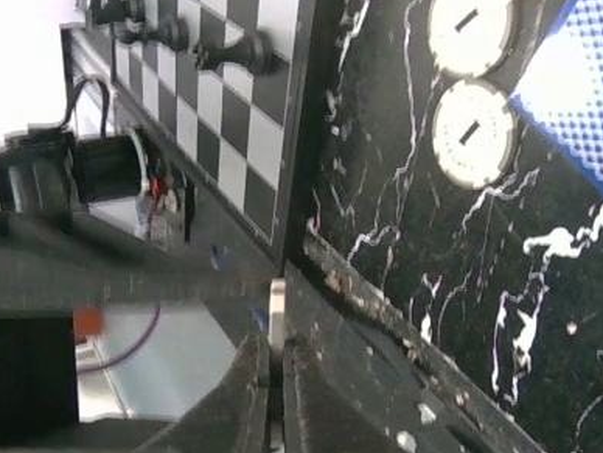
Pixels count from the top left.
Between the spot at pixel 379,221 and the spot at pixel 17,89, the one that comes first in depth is the spot at pixel 379,221.
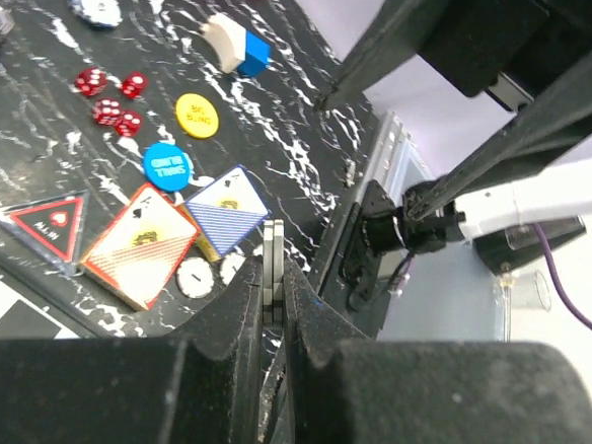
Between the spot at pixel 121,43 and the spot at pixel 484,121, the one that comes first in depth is the spot at pixel 121,43.
